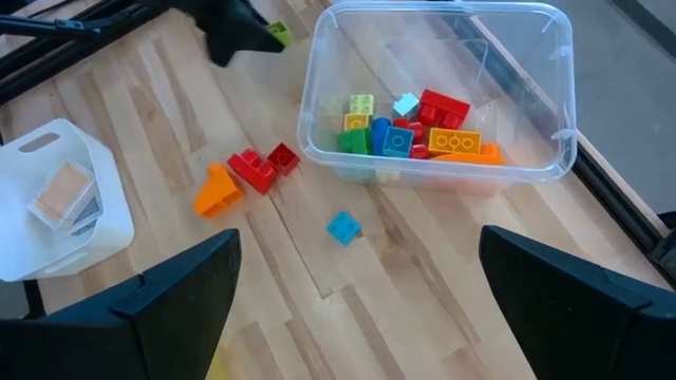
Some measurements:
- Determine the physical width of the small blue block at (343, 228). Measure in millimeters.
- Looks like 34 millimeters.
